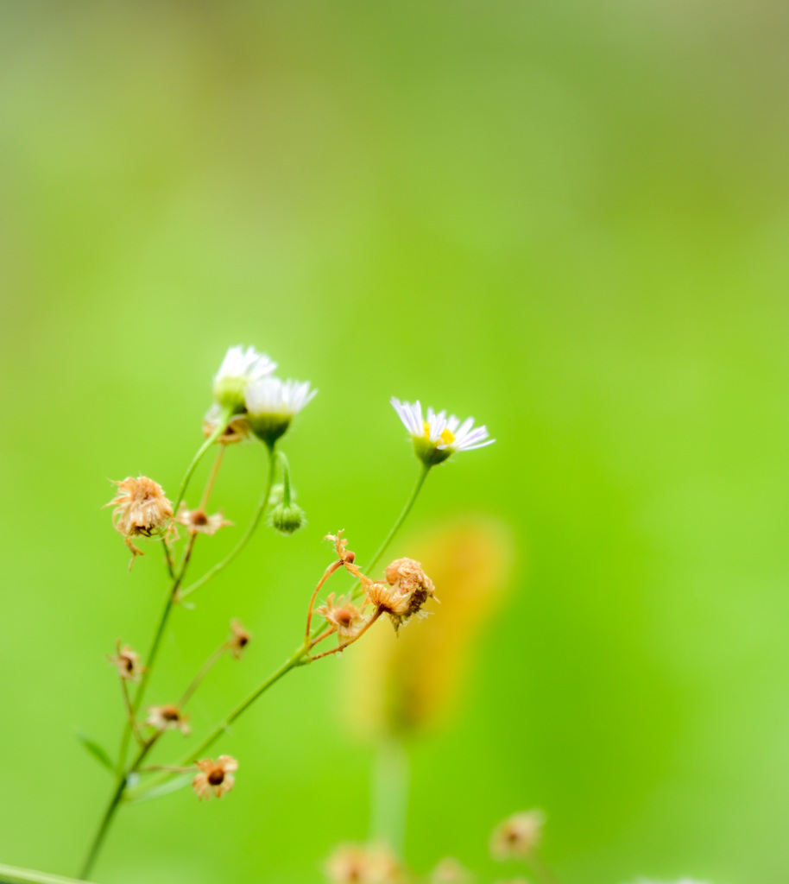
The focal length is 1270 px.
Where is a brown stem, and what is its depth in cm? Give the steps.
Location: (315, 596)
Edges: (304, 646), (337, 558)
Size in pixels = sqrt((337 - 304)**2 + (646 - 558)**2) = 94 px
Real size ~ 1.3 cm
Distance = focal length * real size / size in pixels = 1270 * 1.3 / 94 = 17.6 cm
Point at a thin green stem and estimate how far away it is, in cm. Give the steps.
Location: (232, 716)
Edges: (135, 798), (306, 649)
Size in pixels = sqrt((306 - 135)**2 + (798 - 649)**2) = 227 px
Real size ~ 3.4 cm
Distance = focal length * real size / size in pixels = 1270 * 3.4 / 227 = 19.0 cm
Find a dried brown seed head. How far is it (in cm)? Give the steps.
Location: (141, 510)
Edges: (135, 478), (142, 554)
Size in pixels = sqrt((142 - 135)**2 + (554 - 478)**2) = 76 px
Real size ~ 1.1 cm
Distance = focal length * real size / size in pixels = 1270 * 1.1 / 76 = 18.4 cm
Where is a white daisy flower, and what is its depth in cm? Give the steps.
Location: (439, 432)
Edges: (392, 406), (491, 444)
Size in pixels = sqrt((491 - 392)**2 + (444 - 406)**2) = 106 px
Real size ~ 1.7 cm
Distance = focal length * real size / size in pixels = 1270 * 1.7 / 106 = 20.4 cm
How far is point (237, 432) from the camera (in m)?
0.210
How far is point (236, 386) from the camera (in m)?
0.204
